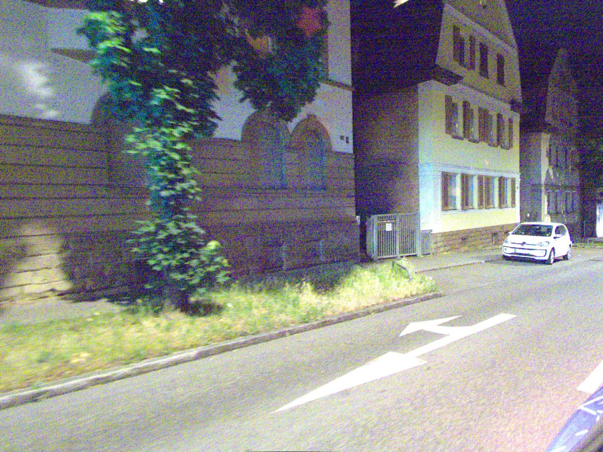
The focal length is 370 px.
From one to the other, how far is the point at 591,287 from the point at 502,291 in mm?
2258

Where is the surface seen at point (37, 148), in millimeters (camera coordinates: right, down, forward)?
(-4443, -1247, 6160)

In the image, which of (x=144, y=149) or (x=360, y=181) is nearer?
(x=144, y=149)

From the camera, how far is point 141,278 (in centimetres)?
738

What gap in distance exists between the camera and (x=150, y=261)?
4901 mm

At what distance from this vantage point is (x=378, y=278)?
8151 millimetres

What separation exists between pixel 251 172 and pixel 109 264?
3874mm

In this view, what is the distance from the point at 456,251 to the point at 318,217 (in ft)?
26.8

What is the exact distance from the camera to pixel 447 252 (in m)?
15.4

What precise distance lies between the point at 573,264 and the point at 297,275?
10310 mm

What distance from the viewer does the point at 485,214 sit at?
18111 millimetres

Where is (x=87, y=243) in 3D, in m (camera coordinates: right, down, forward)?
(-3.87, 0.31, 6.64)

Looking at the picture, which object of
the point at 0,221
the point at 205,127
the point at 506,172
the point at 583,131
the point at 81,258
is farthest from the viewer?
the point at 583,131

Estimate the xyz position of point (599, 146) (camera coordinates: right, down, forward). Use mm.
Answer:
(17607, -4533, 22615)

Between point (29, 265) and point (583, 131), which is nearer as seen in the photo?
point (29, 265)

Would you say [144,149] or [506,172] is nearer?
[144,149]

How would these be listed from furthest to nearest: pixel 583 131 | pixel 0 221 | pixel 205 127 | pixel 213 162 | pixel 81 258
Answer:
1. pixel 583 131
2. pixel 213 162
3. pixel 81 258
4. pixel 0 221
5. pixel 205 127

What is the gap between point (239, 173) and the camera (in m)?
8.87

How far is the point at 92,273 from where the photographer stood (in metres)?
6.75

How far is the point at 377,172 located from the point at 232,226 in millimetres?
9864

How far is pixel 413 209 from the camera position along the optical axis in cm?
1567

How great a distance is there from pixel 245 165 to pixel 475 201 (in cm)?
1286

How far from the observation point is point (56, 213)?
6388 mm
